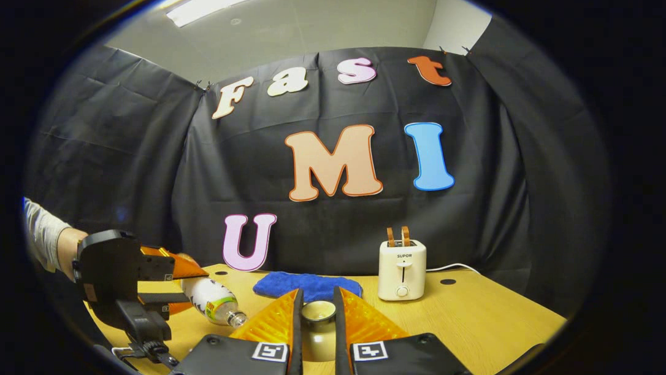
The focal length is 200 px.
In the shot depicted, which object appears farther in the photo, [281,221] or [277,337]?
[281,221]

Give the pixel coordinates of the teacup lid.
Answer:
(317,331)

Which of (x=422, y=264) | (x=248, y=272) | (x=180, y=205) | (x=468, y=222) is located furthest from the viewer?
(x=180, y=205)

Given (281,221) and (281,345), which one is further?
(281,221)

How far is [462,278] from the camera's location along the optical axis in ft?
1.585

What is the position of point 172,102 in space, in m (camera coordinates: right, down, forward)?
(-1.125, -0.740, 0.925)

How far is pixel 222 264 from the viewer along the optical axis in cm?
78.4

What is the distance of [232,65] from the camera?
3.771 feet

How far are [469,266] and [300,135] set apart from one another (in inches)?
36.15

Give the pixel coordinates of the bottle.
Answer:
[213, 299]

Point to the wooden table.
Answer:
(478, 328)

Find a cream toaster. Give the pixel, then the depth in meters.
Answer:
(401, 270), 0.412 meters

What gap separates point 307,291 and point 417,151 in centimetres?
65.2

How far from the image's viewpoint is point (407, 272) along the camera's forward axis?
0.405 m

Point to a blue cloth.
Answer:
[306, 285]

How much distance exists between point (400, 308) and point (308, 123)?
85.0 cm

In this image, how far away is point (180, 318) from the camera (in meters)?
0.238

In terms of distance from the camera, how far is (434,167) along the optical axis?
25.50 inches

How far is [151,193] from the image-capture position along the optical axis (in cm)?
75.4

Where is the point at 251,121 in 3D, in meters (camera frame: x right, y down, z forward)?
(-0.426, -0.410, 0.929)

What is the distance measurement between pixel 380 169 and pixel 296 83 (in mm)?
725

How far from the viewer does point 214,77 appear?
1.209 meters
